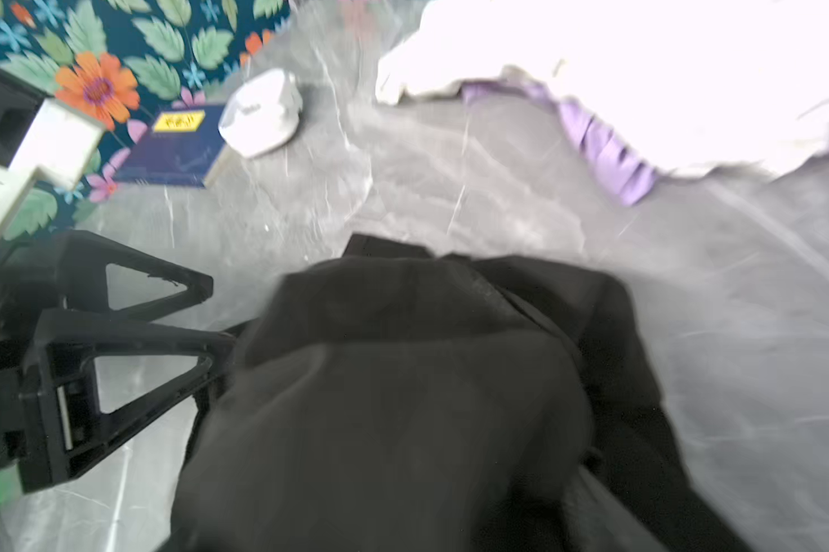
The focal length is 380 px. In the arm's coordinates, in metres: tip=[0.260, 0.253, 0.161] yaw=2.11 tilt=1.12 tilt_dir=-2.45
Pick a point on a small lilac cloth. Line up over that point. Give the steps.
Small lilac cloth: pixel (625, 175)
Going straight down, the gripper lands at: (481, 526)
Gap right in the picture ≈ 0.129 m
Gap up in the picture ≈ 0.188 m
Picture right, in the arm's axes = (cos(yaw), sin(yaw)) = (cos(2.11), sin(2.11)) = (-0.513, 0.858)
Picture up, in the arm's axes = (-sin(yaw), cos(yaw)) = (-0.858, -0.513)
Move = gap right · picture right + gap up · picture up = 0.129 · (-0.513, 0.858) + 0.188 · (-0.858, -0.513) = (-0.227, 0.014) m
Target = tip + move = (0.260, 0.253) + (-0.227, 0.014) = (0.033, 0.267) m
Distance to move = √((-0.227)² + 0.014²) = 0.227 m
Lined up before moving (within 0.02 m)? 0.227 ≥ 0.02, so no
